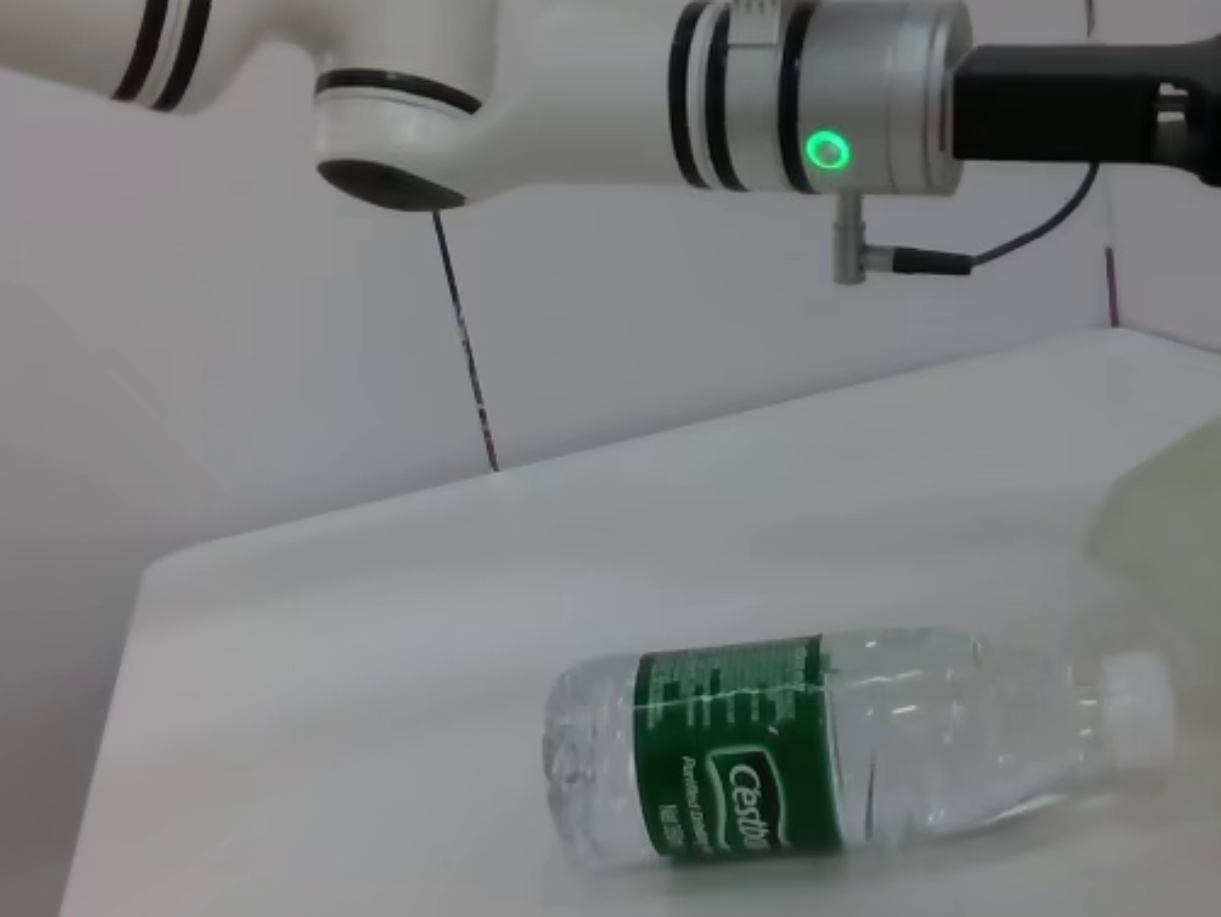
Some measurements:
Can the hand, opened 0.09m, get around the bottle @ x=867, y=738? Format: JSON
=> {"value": true}
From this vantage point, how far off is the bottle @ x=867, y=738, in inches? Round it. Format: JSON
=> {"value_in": 16}
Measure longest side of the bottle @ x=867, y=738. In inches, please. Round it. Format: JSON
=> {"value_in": 7}
